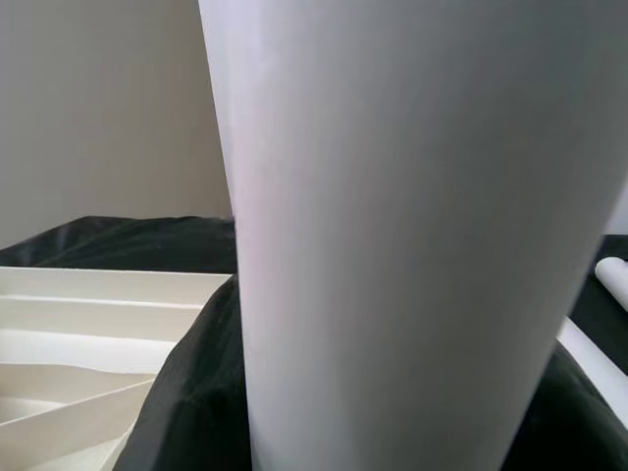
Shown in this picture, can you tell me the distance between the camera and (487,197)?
0.154 ft

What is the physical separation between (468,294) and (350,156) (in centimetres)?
2.4

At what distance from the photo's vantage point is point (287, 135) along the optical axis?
0.159 feet

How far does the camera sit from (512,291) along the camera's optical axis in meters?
0.053

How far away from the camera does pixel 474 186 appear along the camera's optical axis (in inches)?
1.82

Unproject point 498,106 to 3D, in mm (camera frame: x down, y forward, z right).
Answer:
(-13, 43, 20)

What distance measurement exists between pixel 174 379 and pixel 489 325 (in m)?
0.046

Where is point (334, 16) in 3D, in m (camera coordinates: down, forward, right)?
(-0.022, 0.041, 0.002)

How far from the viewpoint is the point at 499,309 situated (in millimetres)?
54

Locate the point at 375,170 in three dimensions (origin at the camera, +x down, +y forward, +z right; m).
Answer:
(-0.007, 0.046, 0.007)

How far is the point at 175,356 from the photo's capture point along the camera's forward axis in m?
0.063

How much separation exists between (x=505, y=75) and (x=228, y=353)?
53mm

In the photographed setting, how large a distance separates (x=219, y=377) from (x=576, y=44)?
6.1cm

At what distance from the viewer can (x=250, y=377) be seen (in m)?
0.060

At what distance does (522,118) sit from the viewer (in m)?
0.044

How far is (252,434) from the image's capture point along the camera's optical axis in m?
0.061

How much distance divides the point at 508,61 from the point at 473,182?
0.013 m

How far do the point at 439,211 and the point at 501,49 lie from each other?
18 mm
